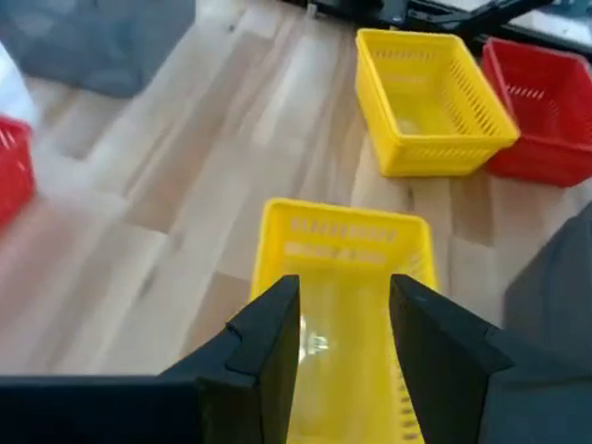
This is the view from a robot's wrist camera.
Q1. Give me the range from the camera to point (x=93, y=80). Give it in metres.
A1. Looks like 0.381 metres.

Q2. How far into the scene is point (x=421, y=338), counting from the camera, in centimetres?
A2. 8.3 centimetres, roughly.

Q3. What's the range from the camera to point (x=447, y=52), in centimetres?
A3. Somewhere near 42.3 centimetres.

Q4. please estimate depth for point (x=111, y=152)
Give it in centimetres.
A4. The camera is 35.3 centimetres from point (x=111, y=152).

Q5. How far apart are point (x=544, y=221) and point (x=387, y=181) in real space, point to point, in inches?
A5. It comes to 6.2 inches.

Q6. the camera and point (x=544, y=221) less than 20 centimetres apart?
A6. No

